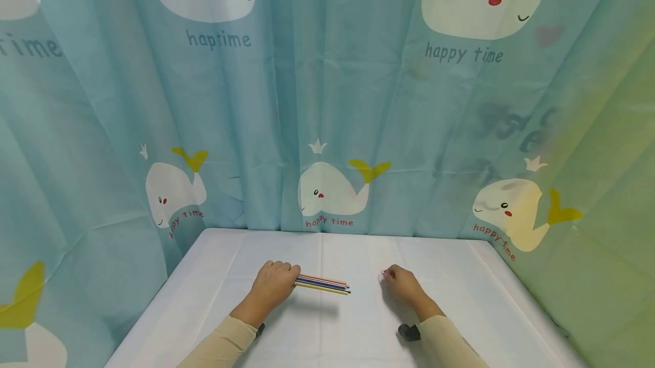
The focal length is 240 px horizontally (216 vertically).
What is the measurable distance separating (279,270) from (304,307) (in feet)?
0.517

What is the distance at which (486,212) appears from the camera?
0.774 m

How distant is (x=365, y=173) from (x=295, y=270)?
336 mm

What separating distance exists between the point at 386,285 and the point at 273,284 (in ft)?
0.993

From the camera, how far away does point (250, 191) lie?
72.7 centimetres

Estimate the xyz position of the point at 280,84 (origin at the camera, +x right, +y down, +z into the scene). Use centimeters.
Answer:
(-11.3, -25.7, 57.0)

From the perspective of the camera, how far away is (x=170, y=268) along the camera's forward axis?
672 millimetres

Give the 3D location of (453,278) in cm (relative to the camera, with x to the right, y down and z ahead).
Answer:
(35.2, 29.9, 68.0)

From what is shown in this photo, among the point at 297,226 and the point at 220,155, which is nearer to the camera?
the point at 220,155

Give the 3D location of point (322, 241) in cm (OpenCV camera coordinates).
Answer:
(-1.8, 21.6, 80.2)

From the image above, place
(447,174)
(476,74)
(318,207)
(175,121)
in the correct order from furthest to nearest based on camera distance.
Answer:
(318,207), (447,174), (175,121), (476,74)

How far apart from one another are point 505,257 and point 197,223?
1007 mm

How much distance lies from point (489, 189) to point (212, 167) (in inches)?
32.59

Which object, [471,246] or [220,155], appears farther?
[471,246]

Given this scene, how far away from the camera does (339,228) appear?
832 mm

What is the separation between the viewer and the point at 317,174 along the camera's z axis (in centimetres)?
71.7

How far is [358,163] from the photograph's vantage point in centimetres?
67.1

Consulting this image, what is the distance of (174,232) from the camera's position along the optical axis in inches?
29.94

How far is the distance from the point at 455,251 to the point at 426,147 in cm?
40.4

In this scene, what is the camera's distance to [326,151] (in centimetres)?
67.1

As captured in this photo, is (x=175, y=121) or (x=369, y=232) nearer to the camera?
(x=175, y=121)

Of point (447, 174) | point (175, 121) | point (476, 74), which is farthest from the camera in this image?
point (447, 174)

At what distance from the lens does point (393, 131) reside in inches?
23.97
